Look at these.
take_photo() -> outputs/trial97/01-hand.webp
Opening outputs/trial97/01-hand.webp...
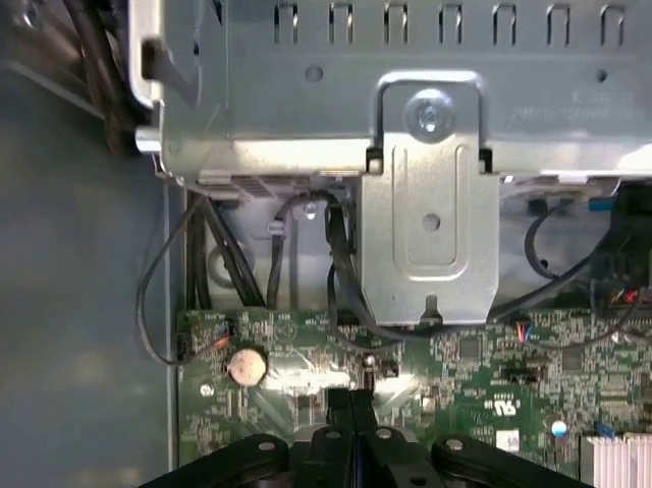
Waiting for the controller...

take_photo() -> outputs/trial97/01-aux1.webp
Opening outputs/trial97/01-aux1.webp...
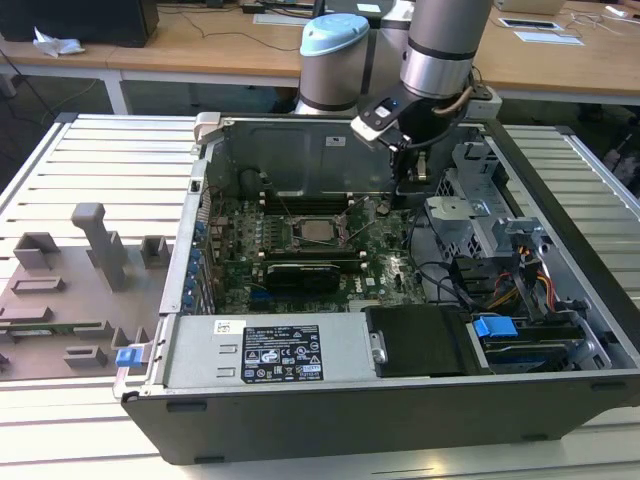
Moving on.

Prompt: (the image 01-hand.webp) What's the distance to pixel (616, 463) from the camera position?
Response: Pixel (616, 463) sits about 0.218 m away.

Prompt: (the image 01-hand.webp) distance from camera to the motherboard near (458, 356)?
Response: Estimated at 0.225 m.

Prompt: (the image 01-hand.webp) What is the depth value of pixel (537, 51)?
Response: Depth: 0.139 m.

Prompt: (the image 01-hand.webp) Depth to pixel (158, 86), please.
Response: Close to 0.080 m.

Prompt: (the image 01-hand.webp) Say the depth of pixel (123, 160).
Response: Pixel (123, 160) sits about 0.168 m away.

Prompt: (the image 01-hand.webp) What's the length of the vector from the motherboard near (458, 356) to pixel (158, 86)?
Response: Close to 0.203 m.

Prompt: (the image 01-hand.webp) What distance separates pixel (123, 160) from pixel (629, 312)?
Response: 0.264 m or so.

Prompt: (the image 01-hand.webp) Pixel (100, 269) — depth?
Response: Looks like 0.149 m.

